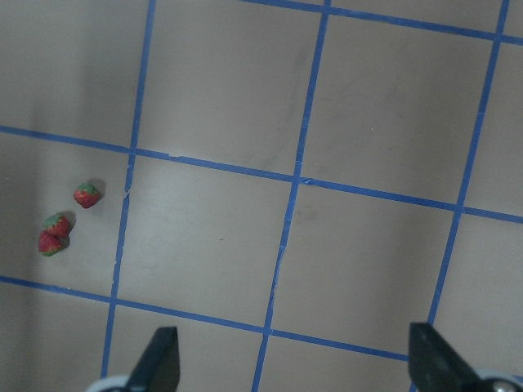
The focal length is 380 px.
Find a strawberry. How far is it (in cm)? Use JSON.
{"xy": [86, 195], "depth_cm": 54.2}
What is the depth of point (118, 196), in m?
0.566
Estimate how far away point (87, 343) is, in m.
0.593
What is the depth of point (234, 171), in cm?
55.2
